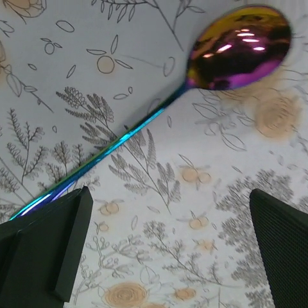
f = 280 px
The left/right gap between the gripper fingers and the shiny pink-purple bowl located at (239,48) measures 0.036 m right.
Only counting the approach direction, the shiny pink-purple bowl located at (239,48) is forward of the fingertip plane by 0.050 m.
